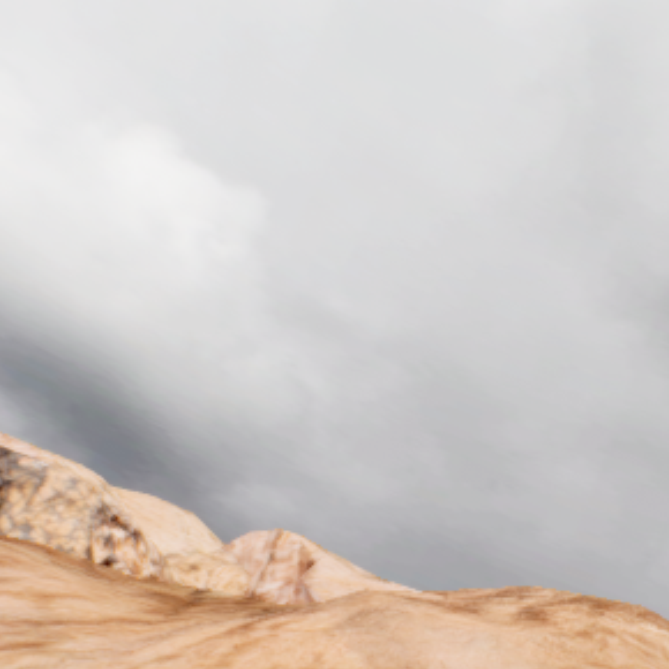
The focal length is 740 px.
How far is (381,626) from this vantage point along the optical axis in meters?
5.30

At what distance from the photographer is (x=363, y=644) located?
5.00m

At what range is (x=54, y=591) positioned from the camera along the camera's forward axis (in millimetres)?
6555

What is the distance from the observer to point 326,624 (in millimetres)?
5517

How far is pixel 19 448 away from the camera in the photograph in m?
39.4

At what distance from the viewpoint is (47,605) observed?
20.1ft

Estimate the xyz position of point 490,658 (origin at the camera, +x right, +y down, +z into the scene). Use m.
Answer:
(1.12, 2.36, 4.94)

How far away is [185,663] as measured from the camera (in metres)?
4.85

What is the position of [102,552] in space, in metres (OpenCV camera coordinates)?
(-10.90, 11.02, 37.97)

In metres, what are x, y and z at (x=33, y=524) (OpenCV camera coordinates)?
(-13.29, 9.16, 36.55)

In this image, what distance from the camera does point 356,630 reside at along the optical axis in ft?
17.1

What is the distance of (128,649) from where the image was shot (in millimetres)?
5461
